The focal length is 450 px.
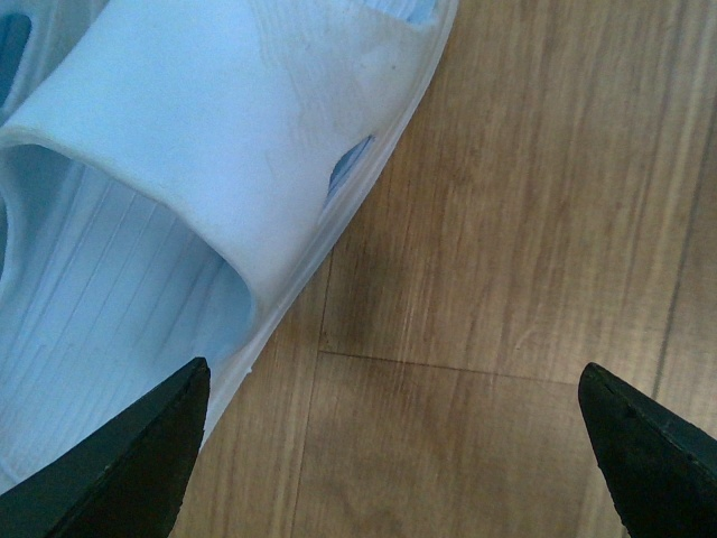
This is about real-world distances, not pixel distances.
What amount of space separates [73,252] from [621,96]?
0.692ft

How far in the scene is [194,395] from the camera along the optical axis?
8.9cm

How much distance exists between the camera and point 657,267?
17.2 cm

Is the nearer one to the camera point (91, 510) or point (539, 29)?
point (91, 510)

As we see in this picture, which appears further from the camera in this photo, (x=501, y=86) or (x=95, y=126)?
(x=501, y=86)

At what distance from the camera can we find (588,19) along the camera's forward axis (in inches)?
6.58

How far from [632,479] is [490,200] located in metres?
0.12

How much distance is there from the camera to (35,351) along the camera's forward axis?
0.521ft

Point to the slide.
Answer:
(202,145)

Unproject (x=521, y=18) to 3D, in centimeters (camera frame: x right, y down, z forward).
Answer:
(6.3, -9.8, 17.0)

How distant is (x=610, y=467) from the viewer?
0.09m

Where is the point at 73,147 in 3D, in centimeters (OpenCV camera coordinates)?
(-6.3, -2.8, 9.7)

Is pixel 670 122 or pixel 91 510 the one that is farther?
pixel 670 122

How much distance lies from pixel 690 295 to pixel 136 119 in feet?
0.65

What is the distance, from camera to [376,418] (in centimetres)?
19.0

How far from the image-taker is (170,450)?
80 millimetres

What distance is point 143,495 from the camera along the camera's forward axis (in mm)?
73

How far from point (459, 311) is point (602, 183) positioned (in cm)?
7.3
